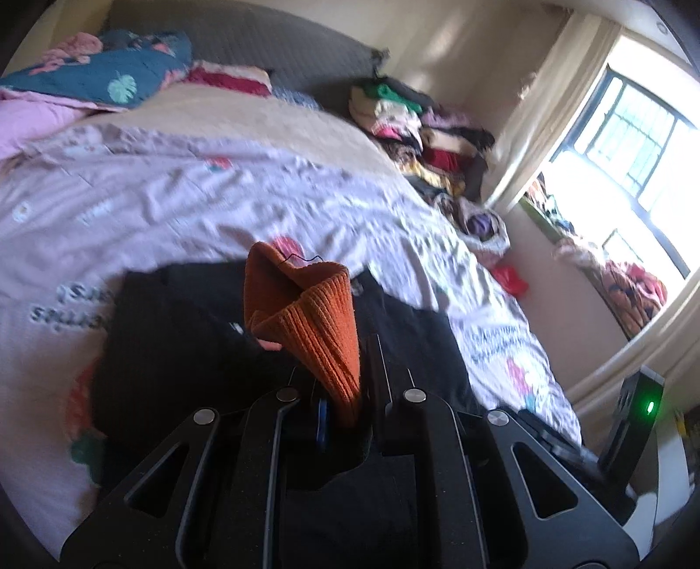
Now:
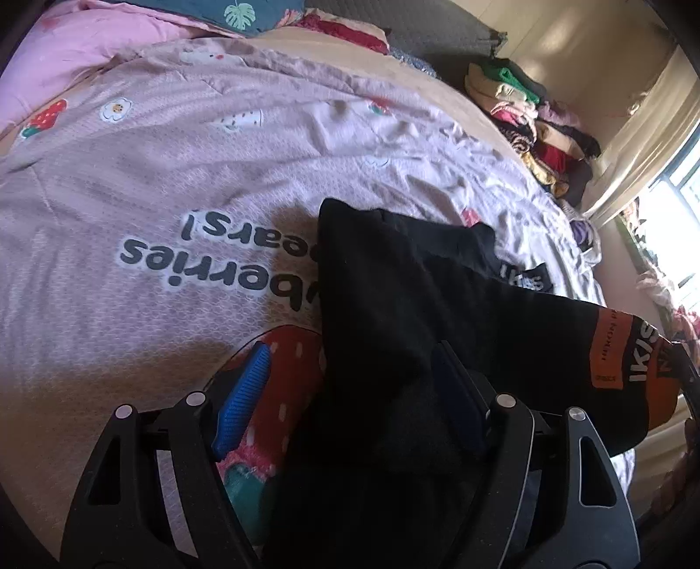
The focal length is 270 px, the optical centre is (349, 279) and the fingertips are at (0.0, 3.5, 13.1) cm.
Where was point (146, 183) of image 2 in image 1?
[41, 269]
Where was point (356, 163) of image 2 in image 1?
[170, 227]
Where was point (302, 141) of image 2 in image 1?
[136, 217]
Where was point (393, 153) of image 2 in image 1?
[212, 207]
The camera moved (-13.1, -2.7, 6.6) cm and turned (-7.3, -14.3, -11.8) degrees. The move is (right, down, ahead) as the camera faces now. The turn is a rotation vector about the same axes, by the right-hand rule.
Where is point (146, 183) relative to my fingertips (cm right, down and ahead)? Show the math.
Same point in image 1: (41, 269)
Lens distortion: too large to triangulate
Estimated depth ≈ 13.6 cm
Right of the camera ≈ -13.8 cm
Down from the camera ≈ -6.5 cm
From the fingertips = (right, down, depth) − fingertips = (-13.8, -6.5, 13.6) − (0.0, 3.5, 13.1) = (-13.8, -10.0, 0.5) cm
Would closing now pinch that exact spot? no
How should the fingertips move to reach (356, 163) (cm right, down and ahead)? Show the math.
Same point in image 1: (170, 227)
Lens distortion: too large to triangulate
Estimated depth ≈ 24.0 cm
Right of the camera ≈ 0.7 cm
Down from the camera ≈ -11.0 cm
From the fingertips = (right, down, depth) − fingertips = (0.7, -11.0, 24.0) − (0.0, 3.5, 13.1) = (0.7, -14.5, 10.9) cm
Would closing now pinch that exact spot? no
